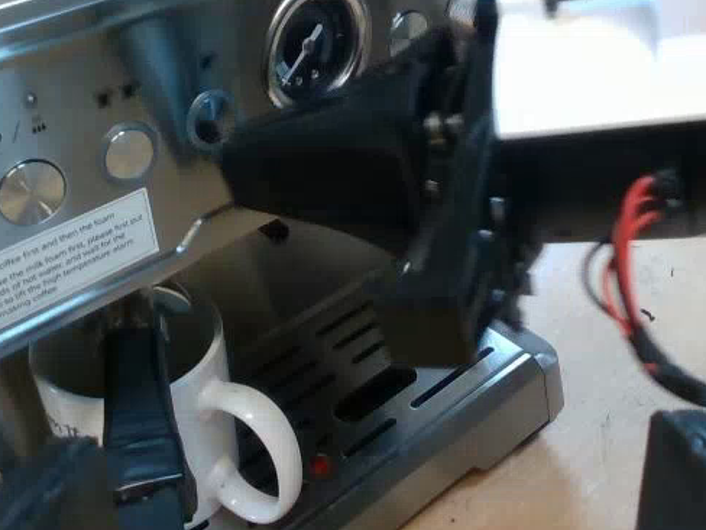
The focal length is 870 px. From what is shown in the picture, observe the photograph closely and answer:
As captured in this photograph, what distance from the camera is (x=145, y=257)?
277 millimetres

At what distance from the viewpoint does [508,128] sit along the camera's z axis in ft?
0.680

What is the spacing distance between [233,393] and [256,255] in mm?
124

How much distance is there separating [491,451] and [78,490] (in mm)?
404

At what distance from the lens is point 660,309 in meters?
0.616

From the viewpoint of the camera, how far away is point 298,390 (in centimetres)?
47.7

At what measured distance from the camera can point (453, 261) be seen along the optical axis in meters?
0.184

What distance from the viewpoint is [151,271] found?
0.281m

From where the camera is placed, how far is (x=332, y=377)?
0.486 meters

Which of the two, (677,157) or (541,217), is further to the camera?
(541,217)

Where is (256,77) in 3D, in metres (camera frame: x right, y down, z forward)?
(-0.030, -0.059, 0.277)

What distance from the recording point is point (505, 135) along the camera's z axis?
20.8 cm

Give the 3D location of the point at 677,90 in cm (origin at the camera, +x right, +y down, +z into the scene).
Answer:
(7.1, -3.8, 19.4)

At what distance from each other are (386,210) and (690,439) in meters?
0.142

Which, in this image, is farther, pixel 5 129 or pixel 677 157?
pixel 5 129

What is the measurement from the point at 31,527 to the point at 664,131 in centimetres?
15.8

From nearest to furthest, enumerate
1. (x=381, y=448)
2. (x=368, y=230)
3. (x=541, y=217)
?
1. (x=541, y=217)
2. (x=368, y=230)
3. (x=381, y=448)

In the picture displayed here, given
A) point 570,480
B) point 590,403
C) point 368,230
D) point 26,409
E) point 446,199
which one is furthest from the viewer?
point 590,403

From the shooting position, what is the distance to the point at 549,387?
19.73 inches

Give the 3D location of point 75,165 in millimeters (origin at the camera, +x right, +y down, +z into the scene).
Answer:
(-77, -27, 245)

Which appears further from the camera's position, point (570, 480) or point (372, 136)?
point (570, 480)

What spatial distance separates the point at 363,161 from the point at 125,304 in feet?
0.400

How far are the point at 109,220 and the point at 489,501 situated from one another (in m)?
0.307
